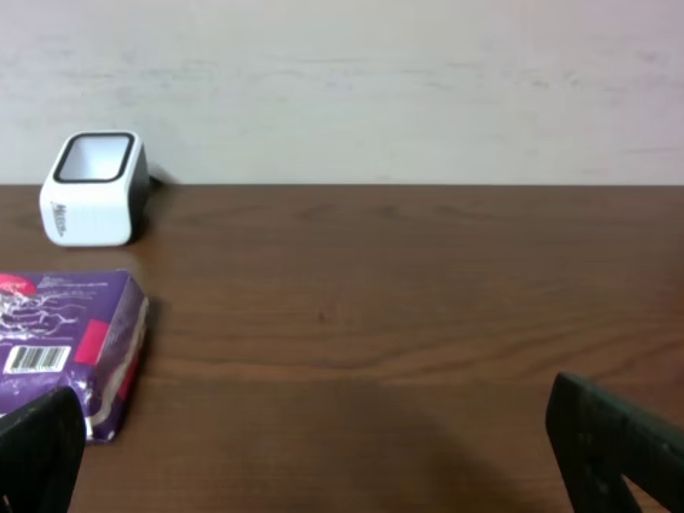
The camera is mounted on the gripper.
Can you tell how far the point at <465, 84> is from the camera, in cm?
54.1 cm
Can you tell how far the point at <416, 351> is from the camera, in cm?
35.0 cm
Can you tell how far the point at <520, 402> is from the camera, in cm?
31.4 cm
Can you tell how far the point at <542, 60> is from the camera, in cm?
53.3 cm
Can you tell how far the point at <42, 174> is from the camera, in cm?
56.6 cm
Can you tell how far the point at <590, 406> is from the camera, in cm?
8.3 cm
